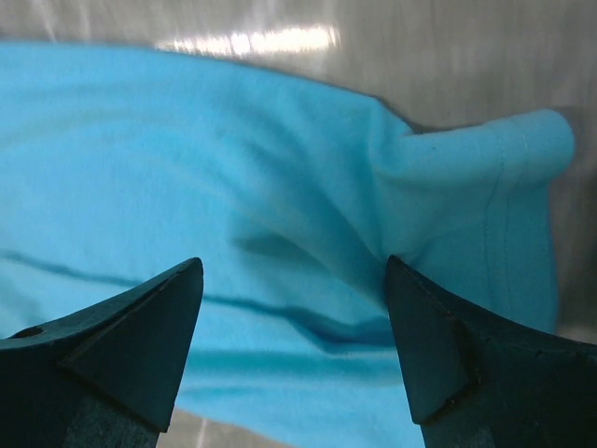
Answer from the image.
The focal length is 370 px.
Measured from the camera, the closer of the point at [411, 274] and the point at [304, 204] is the point at [411, 274].
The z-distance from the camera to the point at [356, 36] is 121 mm.
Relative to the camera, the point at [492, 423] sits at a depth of 67 mm.
